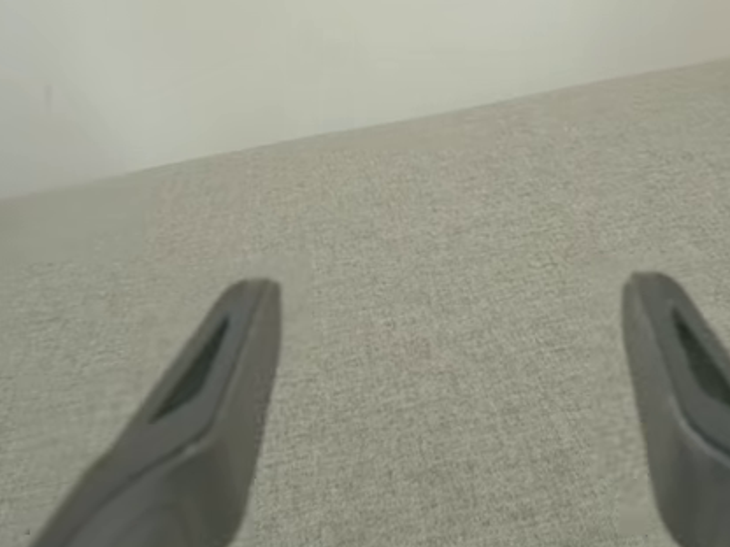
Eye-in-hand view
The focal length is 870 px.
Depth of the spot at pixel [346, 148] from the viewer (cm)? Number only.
42.9
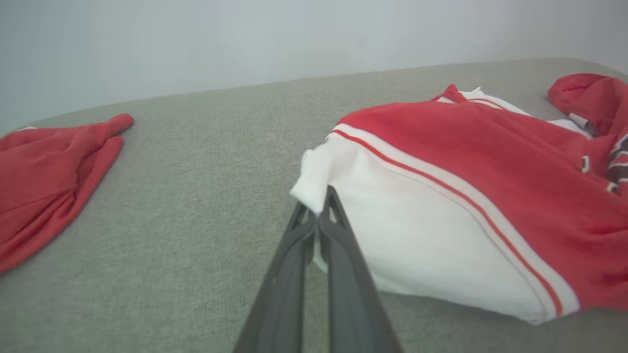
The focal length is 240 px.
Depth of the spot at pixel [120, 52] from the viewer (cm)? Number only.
37.8
